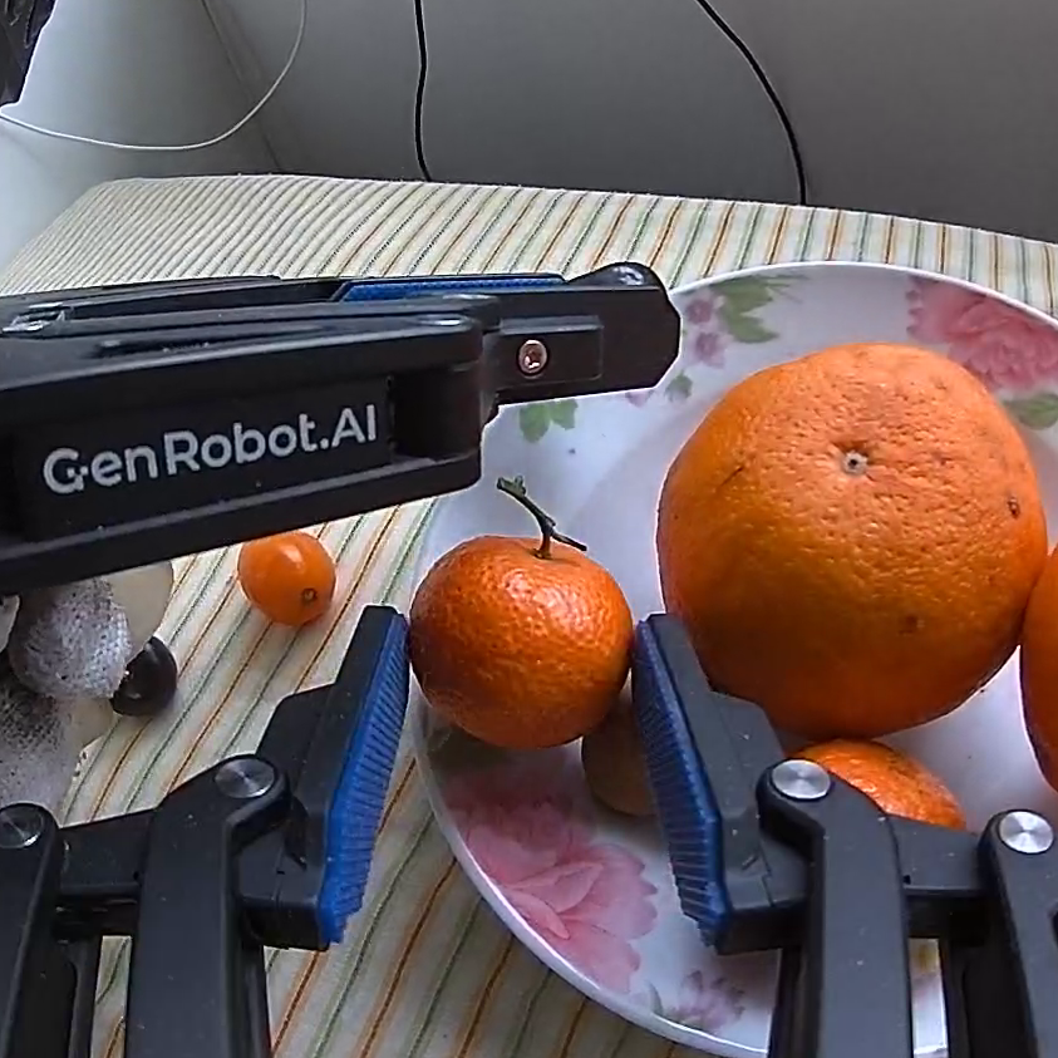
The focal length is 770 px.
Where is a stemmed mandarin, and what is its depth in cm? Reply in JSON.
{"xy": [521, 636], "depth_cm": 11.2}
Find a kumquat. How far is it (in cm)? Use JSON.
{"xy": [285, 575], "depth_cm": 18.4}
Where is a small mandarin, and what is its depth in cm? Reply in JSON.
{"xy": [880, 767], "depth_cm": 10.0}
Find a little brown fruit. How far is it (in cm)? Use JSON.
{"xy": [618, 763], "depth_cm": 12.4}
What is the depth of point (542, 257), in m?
0.267
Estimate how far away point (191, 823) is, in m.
0.068
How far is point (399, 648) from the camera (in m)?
0.115
